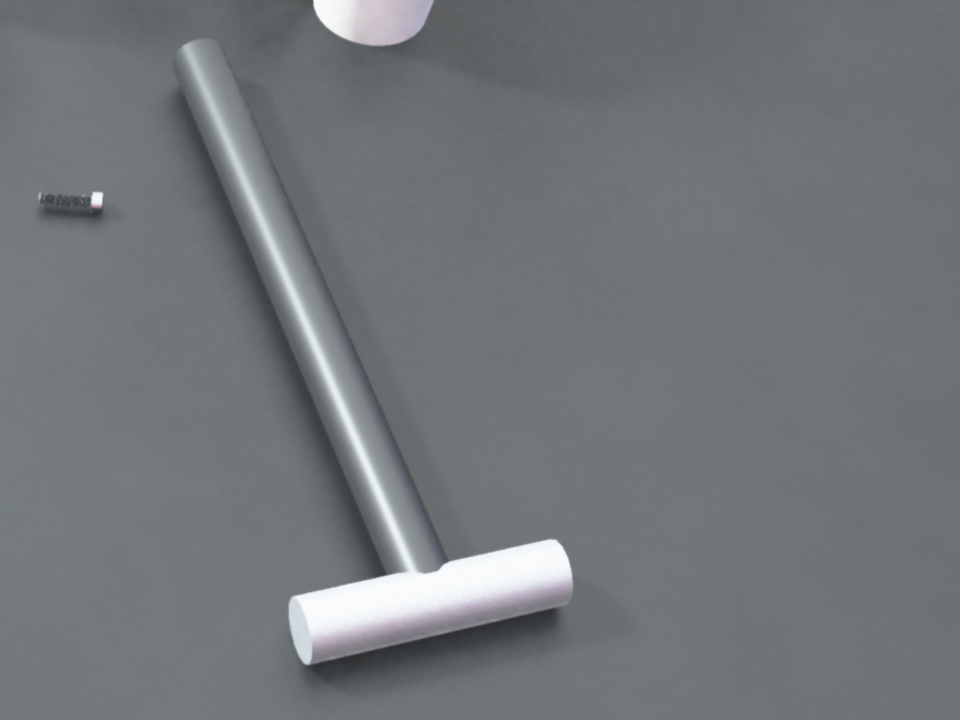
The distance from the camera to the hammer at (x=352, y=419) is 105.7 centimeters.
The bolt at (x=74, y=200) sits 113.4 centimeters from the camera.
From the camera's viewpoint, the closer of the point at (x=437, y=130) and the point at (x=502, y=590) is the point at (x=502, y=590).
From the look of it, the point at (x=851, y=280) is 118.9 centimeters from the camera.
